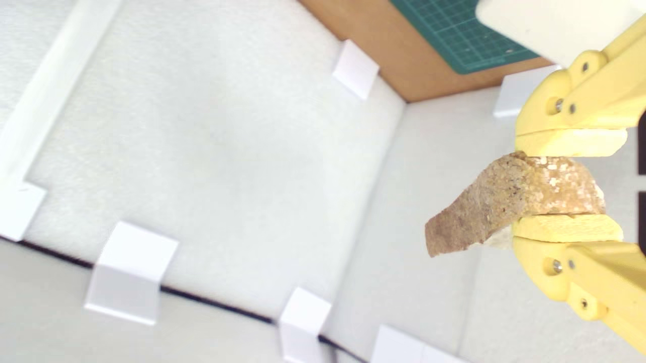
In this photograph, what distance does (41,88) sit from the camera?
38.5 centimetres

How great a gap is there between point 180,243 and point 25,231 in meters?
0.16

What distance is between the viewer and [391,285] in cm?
55.1

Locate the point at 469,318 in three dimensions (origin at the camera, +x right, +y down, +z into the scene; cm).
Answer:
(19.1, 15.5, 45.5)

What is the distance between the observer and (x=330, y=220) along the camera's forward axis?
0.61m

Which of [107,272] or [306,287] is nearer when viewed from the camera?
[107,272]

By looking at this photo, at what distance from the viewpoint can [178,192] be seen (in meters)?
0.47

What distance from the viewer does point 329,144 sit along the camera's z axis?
0.60 m

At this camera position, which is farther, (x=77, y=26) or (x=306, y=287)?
(x=306, y=287)

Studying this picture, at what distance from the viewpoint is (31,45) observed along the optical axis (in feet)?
1.23

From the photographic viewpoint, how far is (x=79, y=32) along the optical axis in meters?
0.40

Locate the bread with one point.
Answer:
(505,201)

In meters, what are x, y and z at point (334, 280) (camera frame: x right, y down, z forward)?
(0.039, 0.148, 0.619)

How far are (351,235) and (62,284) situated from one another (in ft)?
1.35

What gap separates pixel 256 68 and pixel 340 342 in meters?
0.42

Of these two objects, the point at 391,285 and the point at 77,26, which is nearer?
the point at 77,26

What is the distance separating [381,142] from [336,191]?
13.3 centimetres

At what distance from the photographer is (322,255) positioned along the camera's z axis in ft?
1.98
